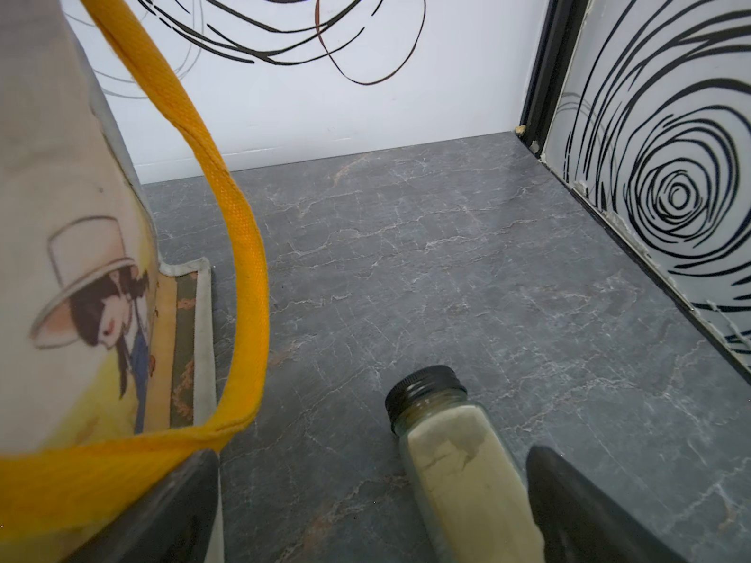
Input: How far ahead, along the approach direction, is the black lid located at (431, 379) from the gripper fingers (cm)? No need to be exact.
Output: Approximately 6 centimetres.
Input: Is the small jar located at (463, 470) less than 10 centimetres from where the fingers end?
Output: Yes
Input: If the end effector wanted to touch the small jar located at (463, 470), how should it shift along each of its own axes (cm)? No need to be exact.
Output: Shift 4 centimetres to the right, 4 centimetres down and 2 centimetres forward.
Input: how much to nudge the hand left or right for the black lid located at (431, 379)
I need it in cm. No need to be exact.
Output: Just about 3 centimetres to the right.
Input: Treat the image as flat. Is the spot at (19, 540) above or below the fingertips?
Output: In the image, the spot at (19, 540) is below the fingertips.
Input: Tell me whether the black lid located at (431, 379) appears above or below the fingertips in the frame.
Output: In the frame, the black lid located at (431, 379) is above the fingertips.
